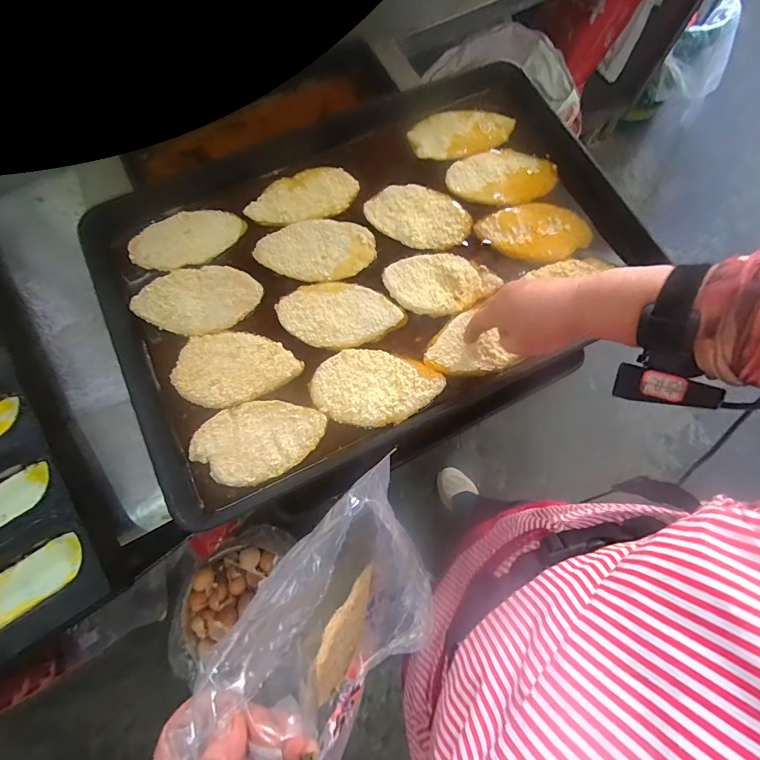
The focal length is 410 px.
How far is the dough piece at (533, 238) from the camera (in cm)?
52.0
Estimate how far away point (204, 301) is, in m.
0.491
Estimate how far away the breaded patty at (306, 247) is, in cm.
51.2
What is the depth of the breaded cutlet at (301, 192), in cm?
53.6
